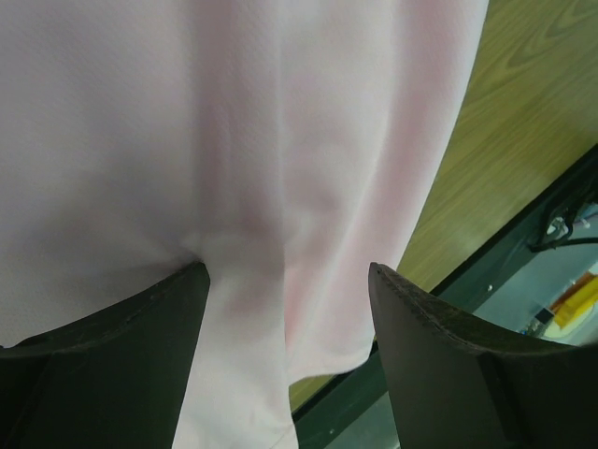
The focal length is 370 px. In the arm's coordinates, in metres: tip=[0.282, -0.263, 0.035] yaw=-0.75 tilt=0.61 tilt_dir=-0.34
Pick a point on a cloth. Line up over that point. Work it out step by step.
Cloth: pixel (263, 139)
Spot straight below the gripper: (273, 254)
Gap right in the image ≈ -0.001 m
Gap up in the image ≈ 0.052 m
Image right, in the arm's axes = (cos(yaw), sin(yaw)) = (cos(-0.75), sin(-0.75)) = (0.732, -0.682)
Image up, in the arm's axes = (-sin(yaw), cos(yaw)) = (0.682, 0.732)
Move = gap right × image right + gap up × image up = -0.001 × (0.732, -0.682) + 0.052 × (0.682, 0.732) = (0.035, 0.039) m
New position = tip + move = (0.282, -0.263) + (0.035, 0.039) = (0.317, -0.224) m
Distance to move = √(0.035² + 0.039²) = 0.052 m
Already lined up (within 0.02 m)? 0.052 ≥ 0.02, so no
